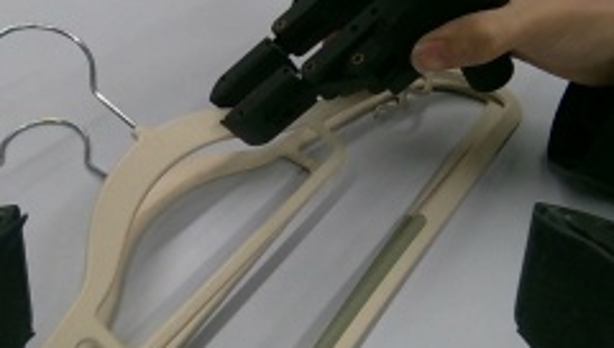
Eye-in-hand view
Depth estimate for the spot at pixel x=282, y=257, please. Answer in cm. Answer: Approx. 25.9 centimetres
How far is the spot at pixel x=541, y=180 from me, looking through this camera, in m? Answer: Approx. 0.325 metres
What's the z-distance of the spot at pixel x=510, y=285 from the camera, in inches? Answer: Approx. 10.7 inches
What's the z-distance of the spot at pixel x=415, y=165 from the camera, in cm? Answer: Approx. 31.9 centimetres
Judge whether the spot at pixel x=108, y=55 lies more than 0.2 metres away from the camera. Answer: Yes
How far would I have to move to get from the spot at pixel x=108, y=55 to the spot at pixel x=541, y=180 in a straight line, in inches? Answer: Approx. 10.5 inches
